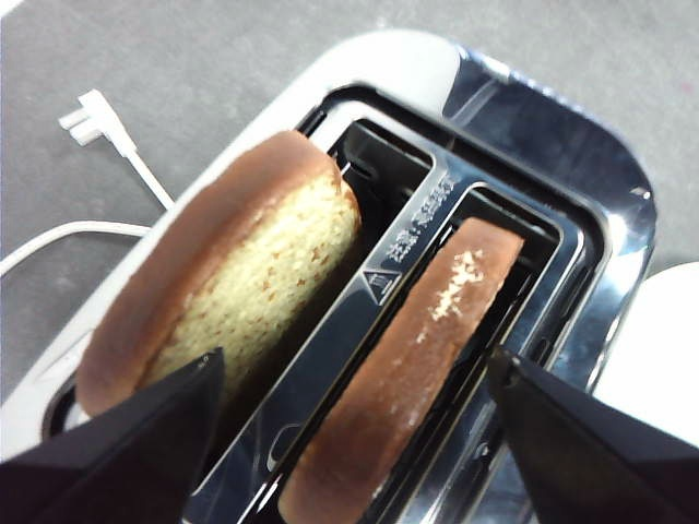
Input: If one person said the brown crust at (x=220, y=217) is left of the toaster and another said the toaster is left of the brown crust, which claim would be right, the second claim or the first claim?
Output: the first claim
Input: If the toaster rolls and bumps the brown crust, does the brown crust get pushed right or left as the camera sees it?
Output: left
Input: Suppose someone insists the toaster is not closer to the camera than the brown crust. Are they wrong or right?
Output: right
